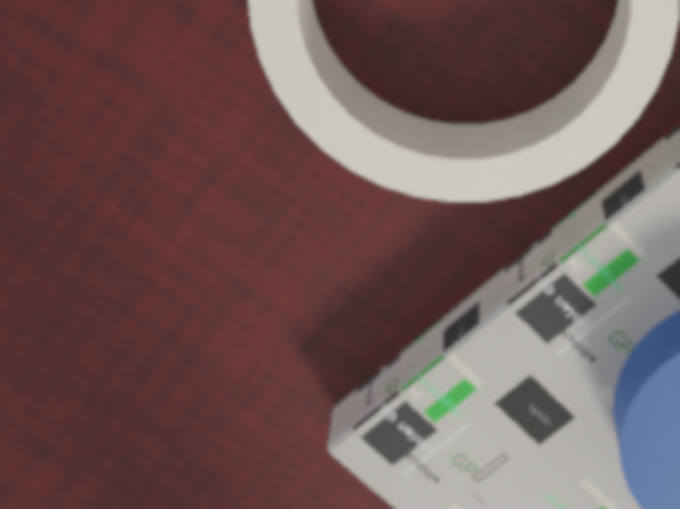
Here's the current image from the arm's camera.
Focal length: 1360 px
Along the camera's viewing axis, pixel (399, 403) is 14 inches out.
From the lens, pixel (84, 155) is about 14 inches away.
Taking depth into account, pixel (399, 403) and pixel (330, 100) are 3 inches apart.
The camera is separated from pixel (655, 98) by 13 inches.
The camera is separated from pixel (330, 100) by 13 inches.
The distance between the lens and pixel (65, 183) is 14 inches.
